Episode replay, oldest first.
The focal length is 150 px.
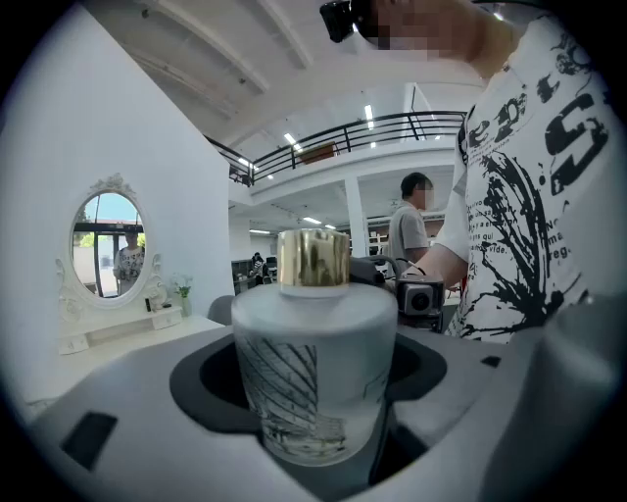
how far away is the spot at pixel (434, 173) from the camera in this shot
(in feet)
7.5 ft.
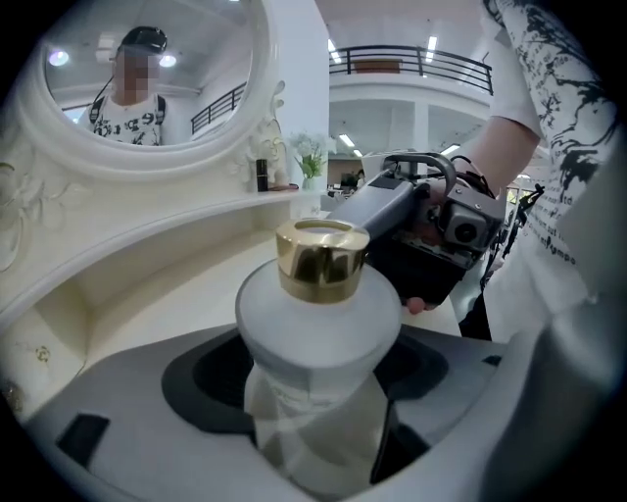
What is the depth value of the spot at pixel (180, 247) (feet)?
0.7 ft.
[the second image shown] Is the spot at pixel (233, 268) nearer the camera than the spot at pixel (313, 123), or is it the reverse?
The spot at pixel (233, 268).
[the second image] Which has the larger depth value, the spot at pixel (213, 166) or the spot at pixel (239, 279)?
The spot at pixel (213, 166).
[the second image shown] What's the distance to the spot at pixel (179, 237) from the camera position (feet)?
0.6 ft.
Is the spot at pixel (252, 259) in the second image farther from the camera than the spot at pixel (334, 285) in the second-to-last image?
Yes.
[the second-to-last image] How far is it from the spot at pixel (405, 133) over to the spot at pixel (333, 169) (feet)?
6.2 ft.
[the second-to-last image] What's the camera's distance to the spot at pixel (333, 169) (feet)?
8.7 ft.
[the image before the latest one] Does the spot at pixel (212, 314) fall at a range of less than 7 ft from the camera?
Yes.
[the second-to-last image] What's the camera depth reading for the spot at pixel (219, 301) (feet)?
3.4 ft.
